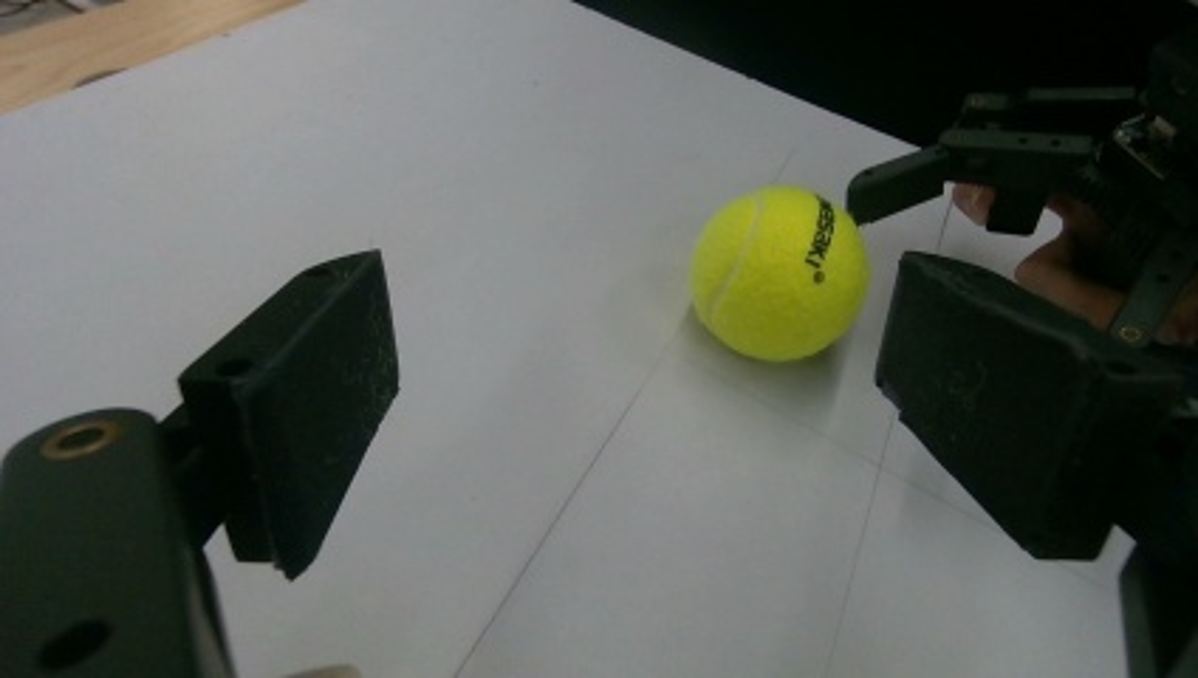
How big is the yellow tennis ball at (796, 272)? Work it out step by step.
Physical size ~ 6.3 cm
Edge pixels: (690, 272), (868, 272)
Apparent size = 868 - 690 = 178 px
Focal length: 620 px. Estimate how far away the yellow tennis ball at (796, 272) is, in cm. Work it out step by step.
Distance = focal length * physical size / apparent size = 620 * 6.3 / 178 = 21.9 cm
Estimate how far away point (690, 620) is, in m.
0.183
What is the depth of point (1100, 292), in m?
0.243
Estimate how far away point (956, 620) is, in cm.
19.8
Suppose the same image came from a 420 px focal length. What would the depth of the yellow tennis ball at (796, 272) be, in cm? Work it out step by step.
Distance = focal length * physical size / apparent size = 420 * 6.3 / 178 = 14.9 cm
